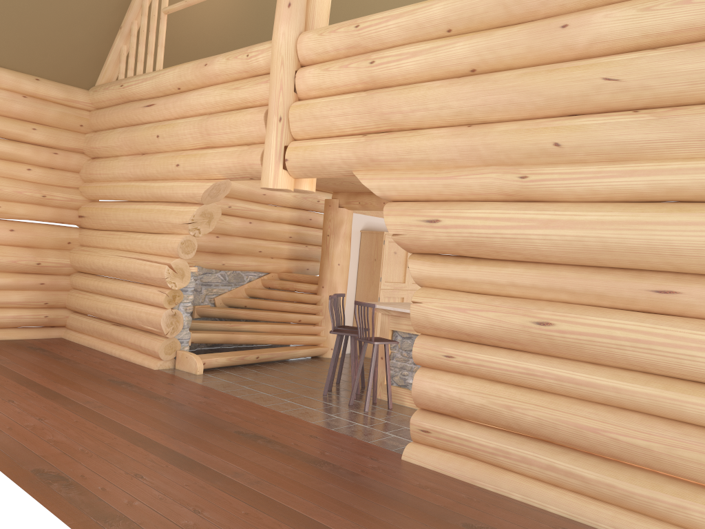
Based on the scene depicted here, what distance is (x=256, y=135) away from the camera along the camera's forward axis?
7.68 metres

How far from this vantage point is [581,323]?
478cm

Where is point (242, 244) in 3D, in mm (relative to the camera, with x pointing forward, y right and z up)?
(11236, -2021, 361)

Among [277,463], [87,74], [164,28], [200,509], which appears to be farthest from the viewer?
[87,74]

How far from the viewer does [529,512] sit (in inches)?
186

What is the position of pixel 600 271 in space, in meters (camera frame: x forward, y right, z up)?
(4.86, 1.97, -0.05)

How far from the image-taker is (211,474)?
4948 millimetres

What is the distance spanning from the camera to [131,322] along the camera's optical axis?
9.33m

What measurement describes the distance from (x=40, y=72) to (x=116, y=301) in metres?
4.05

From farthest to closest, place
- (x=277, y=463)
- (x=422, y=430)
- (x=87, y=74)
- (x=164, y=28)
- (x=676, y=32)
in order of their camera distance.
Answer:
1. (x=87, y=74)
2. (x=164, y=28)
3. (x=422, y=430)
4. (x=277, y=463)
5. (x=676, y=32)

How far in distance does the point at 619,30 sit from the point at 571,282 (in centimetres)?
202

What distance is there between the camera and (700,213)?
4.28m

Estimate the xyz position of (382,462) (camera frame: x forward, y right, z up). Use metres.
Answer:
(5.61, 0.28, -1.82)

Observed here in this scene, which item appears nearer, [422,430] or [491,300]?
[491,300]

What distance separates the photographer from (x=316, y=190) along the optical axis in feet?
41.7

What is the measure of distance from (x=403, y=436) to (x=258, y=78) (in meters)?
4.72

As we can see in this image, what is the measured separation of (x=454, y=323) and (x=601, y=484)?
1.73m

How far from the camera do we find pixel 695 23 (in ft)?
14.6

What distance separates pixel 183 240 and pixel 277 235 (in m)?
3.28

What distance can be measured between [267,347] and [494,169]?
24.1 feet

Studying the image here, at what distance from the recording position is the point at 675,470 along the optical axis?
432 cm

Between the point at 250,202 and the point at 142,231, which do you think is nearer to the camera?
the point at 142,231

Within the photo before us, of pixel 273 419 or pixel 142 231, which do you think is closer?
pixel 273 419
